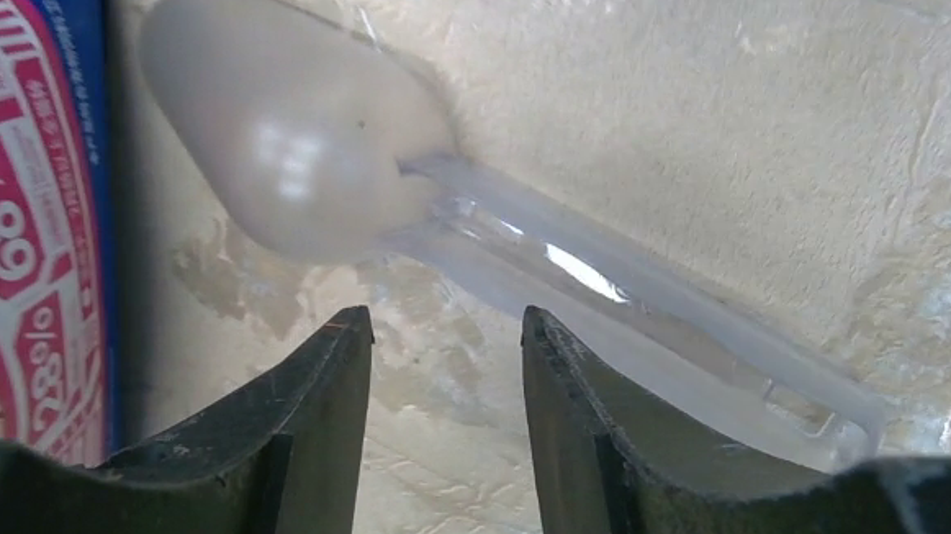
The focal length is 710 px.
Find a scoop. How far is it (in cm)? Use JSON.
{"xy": [306, 113], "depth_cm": 17.8}
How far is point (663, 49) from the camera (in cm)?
16.0
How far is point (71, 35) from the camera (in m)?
0.21
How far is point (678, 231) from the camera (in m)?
0.17
